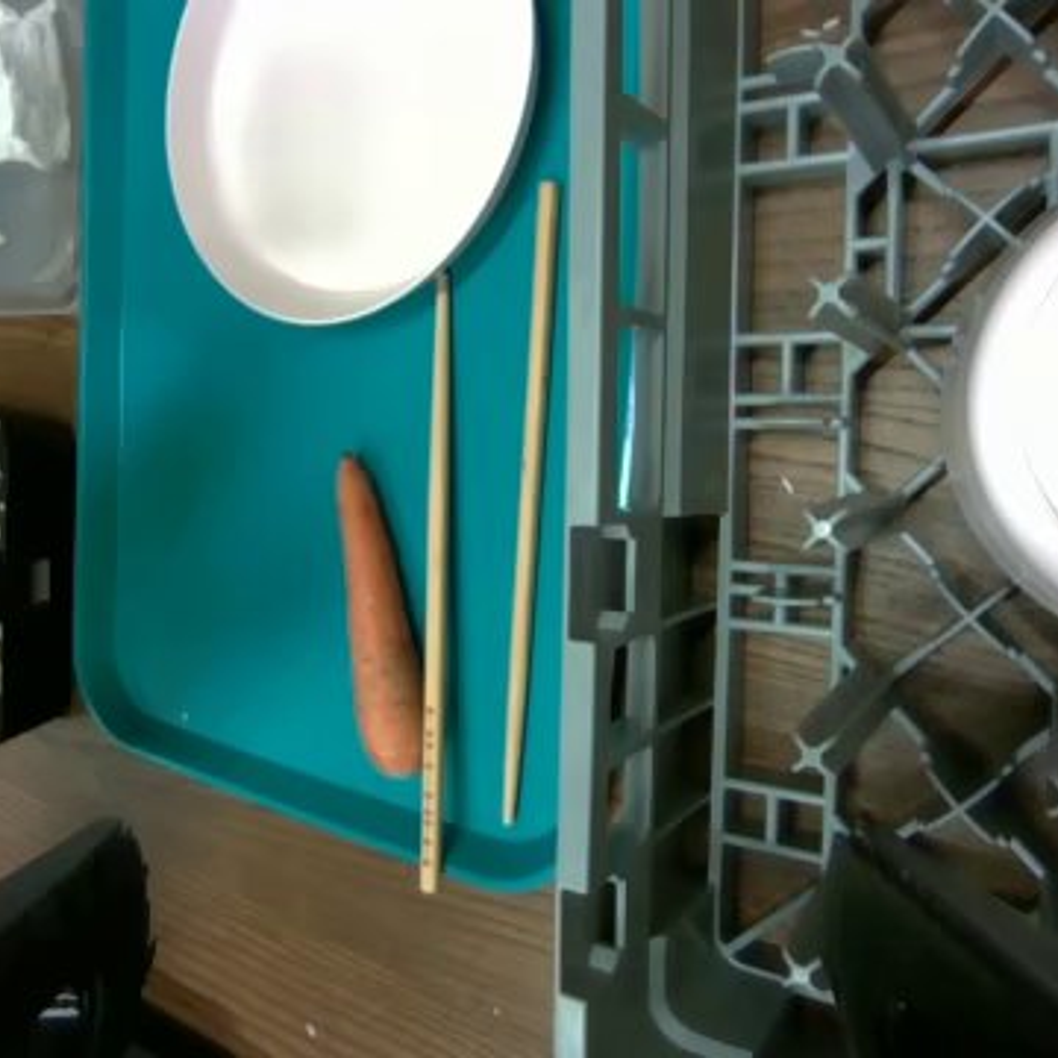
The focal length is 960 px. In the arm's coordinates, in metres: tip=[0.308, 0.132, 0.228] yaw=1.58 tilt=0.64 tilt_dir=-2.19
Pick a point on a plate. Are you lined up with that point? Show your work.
Plate: at (348, 104)
Going straight down, the gripper lands at: (876, 595)
Offset right in the image ≈ -0.208 m
Offset up in the image ≈ 0.185 m
Image right, in the arm's axes = (cos(yaw), sin(yaw)) = (cos(1.58), sin(1.58)) = (-0.009, 1.000)
Image up, in the arm's axes = (-sin(yaw), cos(yaw)) = (-1.000, -0.009)
Move = offset right · image right + offset up · image up = -0.208 · (-0.009, 1.000) + 0.185 · (-1.000, -0.009) = (-0.183, -0.210) m
New position = tip + move = (0.308, 0.132) + (-0.183, -0.210) = (0.125, -0.078) m
Distance to move = √((-0.183)² + (-0.210)²) = 0.279 m
Lined up (within 0.02 m)? 0.279 ≥ 0.02, so no
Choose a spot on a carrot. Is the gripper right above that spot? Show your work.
Carrot: at (386, 671)
Going straight down, the gripper lands at: (876, 595)
Offset right in the image ≈ -0.175 m
Offset up in the image ≈ -0.042 m
Image right, in the arm's axes = (cos(yaw), sin(yaw)) = (cos(1.58), sin(1.58)) = (-0.009, 1.000)
Image up, in the arm's axes = (-sin(yaw), cos(yaw)) = (-1.000, -0.009)
Move = offset right · image right + offset up · image up = -0.175 · (-0.009, 1.000) + (-0.042) · (-1.000, -0.009) = (0.044, -0.175) m
New position = tip + move = (0.308, 0.132) + (0.044, -0.175) = (0.352, -0.043) m
Distance to move = √(0.044² + (-0.175)²) = 0.180 m
Lined up (within 0.02 m)? 0.180 ≥ 0.02, so no
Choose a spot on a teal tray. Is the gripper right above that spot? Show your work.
Teal tray: at (230, 398)
Going straight down, the gripper lands at: (876, 595)
Offset right in the image ≈ -0.282 m
Offset up in the image ≈ 0.068 m
Image right, in the arm's axes = (cos(yaw), sin(yaw)) = (cos(1.58), sin(1.58)) = (-0.009, 1.000)
Image up, in the arm's axes = (-sin(yaw), cos(yaw)) = (-1.000, -0.009)
Move = offset right · image right + offset up · image up = -0.282 · (-0.009, 1.000) + 0.068 · (-1.000, -0.009) = (-0.065, -0.283) m
New position = tip + move = (0.308, 0.132) + (-0.065, -0.283) = (0.243, -0.151) m
Distance to move = √((-0.065)² + (-0.283)²) = 0.290 m
Lined up (within 0.02 m)? 0.290 ≥ 0.02, so no
